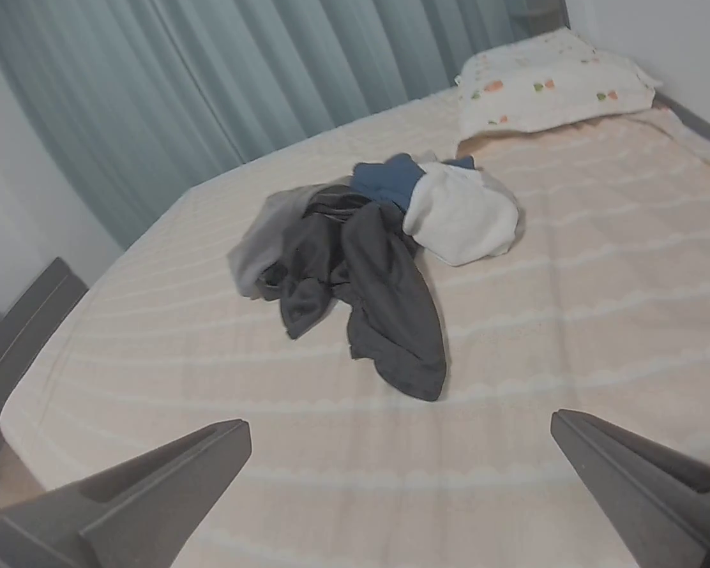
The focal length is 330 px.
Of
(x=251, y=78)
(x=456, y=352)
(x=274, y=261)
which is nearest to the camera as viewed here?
(x=456, y=352)

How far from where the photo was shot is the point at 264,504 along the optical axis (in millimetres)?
298

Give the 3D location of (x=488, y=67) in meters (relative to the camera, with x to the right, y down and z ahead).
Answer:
(0.357, -0.594, 0.749)

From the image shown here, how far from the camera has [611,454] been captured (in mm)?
59

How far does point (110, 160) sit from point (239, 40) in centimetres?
135.9

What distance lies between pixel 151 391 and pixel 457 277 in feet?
1.745

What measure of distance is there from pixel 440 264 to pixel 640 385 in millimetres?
279

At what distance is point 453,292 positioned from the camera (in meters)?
0.389

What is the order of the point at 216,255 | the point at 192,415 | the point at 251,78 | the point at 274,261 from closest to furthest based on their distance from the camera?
the point at 192,415 < the point at 274,261 < the point at 216,255 < the point at 251,78

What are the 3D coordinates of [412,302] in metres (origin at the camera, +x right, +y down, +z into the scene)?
(0.064, 0.021, 0.372)

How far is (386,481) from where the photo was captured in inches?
10.48

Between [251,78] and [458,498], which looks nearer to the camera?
[458,498]

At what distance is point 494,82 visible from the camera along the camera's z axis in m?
0.607

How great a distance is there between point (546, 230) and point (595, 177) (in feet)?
0.490

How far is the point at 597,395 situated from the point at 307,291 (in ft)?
1.231

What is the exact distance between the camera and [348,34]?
4.067ft

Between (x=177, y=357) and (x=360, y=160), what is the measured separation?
63.5cm

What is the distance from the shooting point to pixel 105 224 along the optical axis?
2.449m

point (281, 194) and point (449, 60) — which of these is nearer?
point (281, 194)

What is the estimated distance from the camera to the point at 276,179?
107.3cm

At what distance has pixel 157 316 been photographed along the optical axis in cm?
71.3

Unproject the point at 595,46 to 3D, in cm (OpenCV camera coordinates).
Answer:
(66.2, -66.1, 63.8)

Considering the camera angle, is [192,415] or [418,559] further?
[192,415]
